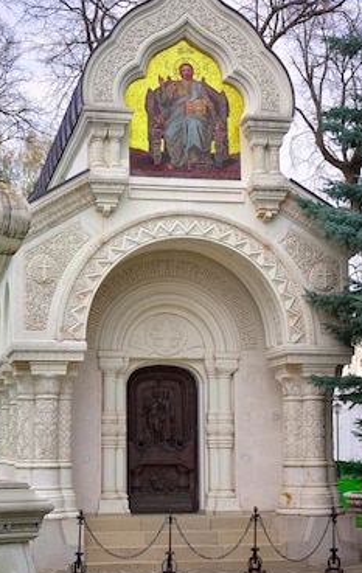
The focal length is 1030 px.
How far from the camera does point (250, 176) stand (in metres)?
15.1

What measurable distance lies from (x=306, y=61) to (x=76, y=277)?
12.2 m

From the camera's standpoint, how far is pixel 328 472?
15.1 metres

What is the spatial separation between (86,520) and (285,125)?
640 cm

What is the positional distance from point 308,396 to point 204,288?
7.68 ft

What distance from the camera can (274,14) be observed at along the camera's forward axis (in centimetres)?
2470

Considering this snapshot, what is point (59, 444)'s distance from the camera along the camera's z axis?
1412 centimetres

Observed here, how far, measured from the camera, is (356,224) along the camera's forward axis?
1412 cm

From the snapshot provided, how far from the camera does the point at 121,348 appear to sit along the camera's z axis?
50.9 ft

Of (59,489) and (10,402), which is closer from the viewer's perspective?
(59,489)

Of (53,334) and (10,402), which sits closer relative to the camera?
(53,334)

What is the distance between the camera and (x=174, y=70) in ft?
50.8

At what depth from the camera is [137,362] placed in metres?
15.7

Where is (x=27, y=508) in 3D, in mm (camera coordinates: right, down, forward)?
(-978, 1413, 6541)

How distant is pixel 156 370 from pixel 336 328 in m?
2.90

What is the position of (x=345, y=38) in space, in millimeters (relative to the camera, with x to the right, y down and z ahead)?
(2367, -3577, 14930)

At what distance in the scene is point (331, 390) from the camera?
15.0 metres

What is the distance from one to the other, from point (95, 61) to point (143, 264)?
3.12 meters

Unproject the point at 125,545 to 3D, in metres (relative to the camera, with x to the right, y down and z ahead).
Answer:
(-0.78, 3.59, 14.29)

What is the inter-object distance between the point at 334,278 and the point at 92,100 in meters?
4.41
